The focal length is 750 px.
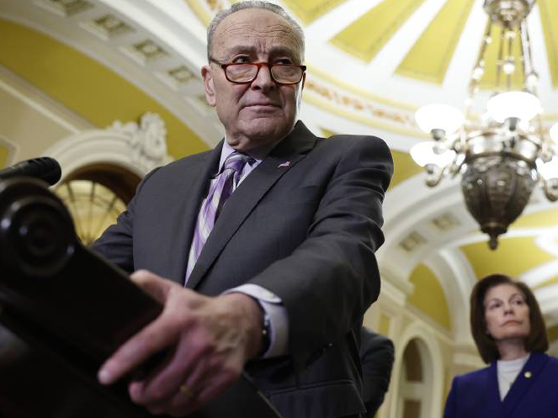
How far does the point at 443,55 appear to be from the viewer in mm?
7884

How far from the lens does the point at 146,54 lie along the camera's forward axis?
6046 millimetres

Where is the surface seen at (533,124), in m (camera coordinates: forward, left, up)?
(8.12, -2.77, 0.93)

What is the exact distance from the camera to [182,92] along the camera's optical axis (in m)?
6.49

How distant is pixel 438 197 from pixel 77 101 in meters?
4.47

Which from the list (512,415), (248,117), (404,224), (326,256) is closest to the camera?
(326,256)

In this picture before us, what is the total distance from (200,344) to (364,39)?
7.30 m

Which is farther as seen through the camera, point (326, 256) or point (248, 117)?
point (248, 117)

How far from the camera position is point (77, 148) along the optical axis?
5491mm

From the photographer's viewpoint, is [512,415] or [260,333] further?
[512,415]

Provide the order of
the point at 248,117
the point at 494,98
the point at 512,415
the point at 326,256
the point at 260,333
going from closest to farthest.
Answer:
1. the point at 260,333
2. the point at 326,256
3. the point at 248,117
4. the point at 512,415
5. the point at 494,98

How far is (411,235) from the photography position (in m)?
9.11

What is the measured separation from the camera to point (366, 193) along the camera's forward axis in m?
1.30

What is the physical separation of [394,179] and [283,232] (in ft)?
23.7

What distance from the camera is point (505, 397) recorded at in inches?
125

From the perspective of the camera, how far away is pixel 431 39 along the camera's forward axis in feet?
25.3

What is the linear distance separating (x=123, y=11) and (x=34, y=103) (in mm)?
910

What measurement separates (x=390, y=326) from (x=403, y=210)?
70.6 inches

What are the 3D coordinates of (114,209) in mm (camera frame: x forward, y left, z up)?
(6334, 1382, -7)

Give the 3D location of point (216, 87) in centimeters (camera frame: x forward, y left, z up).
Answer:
(163, 13, 26)

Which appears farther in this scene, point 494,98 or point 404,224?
point 404,224

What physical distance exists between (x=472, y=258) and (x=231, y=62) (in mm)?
10168

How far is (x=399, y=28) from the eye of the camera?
7627 mm
